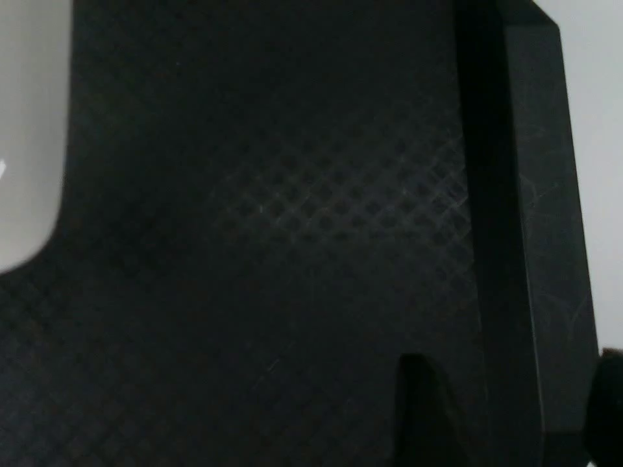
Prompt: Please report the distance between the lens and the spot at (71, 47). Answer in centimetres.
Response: 28.2

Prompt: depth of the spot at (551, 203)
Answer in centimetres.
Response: 24.5

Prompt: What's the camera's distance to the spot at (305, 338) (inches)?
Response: 10.2

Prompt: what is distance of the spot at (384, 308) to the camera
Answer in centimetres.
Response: 26.3

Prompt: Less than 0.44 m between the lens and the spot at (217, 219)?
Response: Yes.

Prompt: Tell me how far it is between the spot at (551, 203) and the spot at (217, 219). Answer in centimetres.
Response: 14.4

